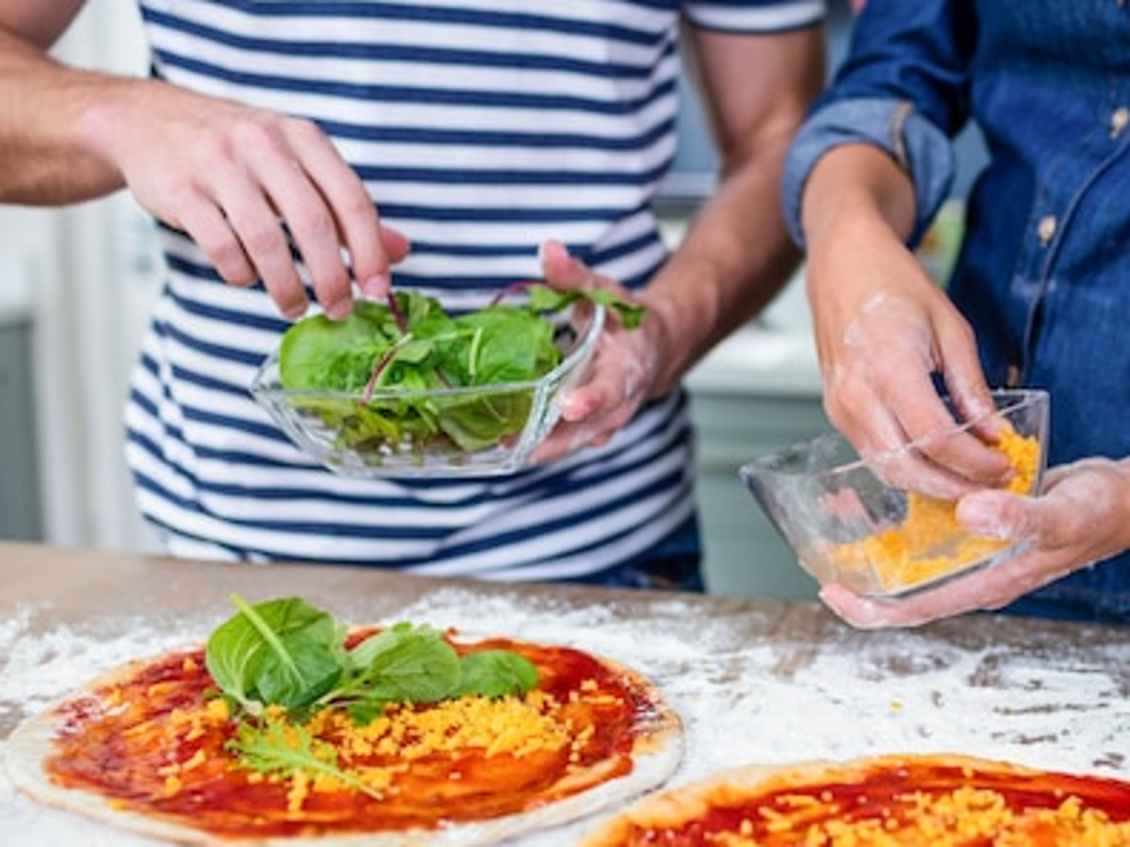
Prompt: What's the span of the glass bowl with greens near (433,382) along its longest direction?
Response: It's about 18.1 centimeters long.

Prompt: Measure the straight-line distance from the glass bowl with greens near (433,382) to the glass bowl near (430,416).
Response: Approximately 2.4 centimeters.

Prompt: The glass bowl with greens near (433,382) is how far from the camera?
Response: Somewhere near 118.9 centimeters.

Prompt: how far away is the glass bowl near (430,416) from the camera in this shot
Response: About 117.3 centimeters from the camera.

